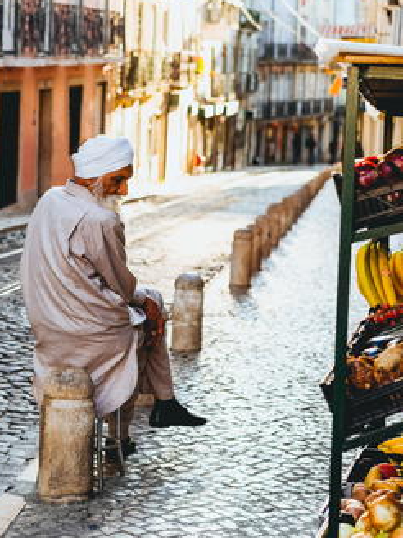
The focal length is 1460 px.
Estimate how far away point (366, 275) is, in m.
7.988
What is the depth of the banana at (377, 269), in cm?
799.6
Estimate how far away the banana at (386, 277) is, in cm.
798.8
